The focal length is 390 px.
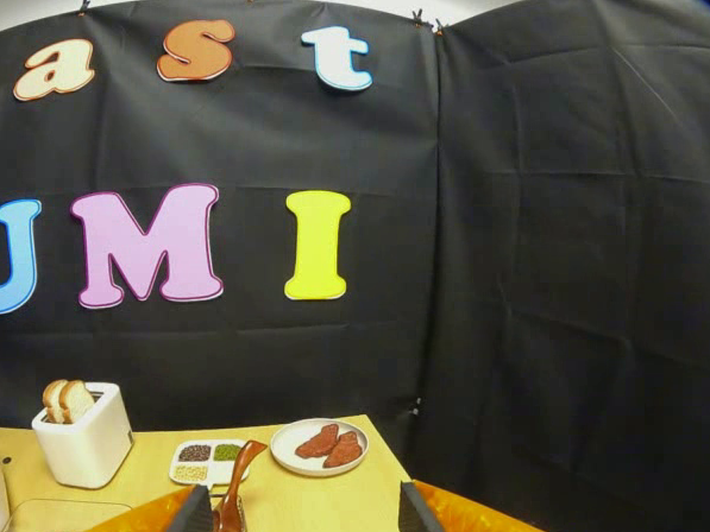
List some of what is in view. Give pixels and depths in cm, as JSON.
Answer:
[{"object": "divided dish", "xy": [207, 462], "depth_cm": 60.6}, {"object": "plate", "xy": [320, 443], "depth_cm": 69.4}]

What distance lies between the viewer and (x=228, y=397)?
886 millimetres

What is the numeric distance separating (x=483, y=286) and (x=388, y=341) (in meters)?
0.315

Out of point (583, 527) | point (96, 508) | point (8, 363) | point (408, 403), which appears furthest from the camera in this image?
point (408, 403)

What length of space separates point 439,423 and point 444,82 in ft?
3.872

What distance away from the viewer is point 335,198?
97.6cm

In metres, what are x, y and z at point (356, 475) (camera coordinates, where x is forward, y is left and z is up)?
(0.596, -0.014, -0.426)

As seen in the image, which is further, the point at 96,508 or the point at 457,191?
the point at 457,191

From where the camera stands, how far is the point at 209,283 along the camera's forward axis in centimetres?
86.6

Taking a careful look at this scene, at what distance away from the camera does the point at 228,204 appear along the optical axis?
877mm

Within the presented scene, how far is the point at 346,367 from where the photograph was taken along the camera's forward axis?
100.0 cm

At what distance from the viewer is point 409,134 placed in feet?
3.448

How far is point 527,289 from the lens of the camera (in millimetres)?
841

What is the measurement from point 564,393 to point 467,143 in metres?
0.768

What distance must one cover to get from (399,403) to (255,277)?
59.8 cm

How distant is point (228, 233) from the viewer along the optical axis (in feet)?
2.885

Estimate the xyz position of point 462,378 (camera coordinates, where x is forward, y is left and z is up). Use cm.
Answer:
(97.3, -30.0, -33.5)

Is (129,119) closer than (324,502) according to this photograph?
No
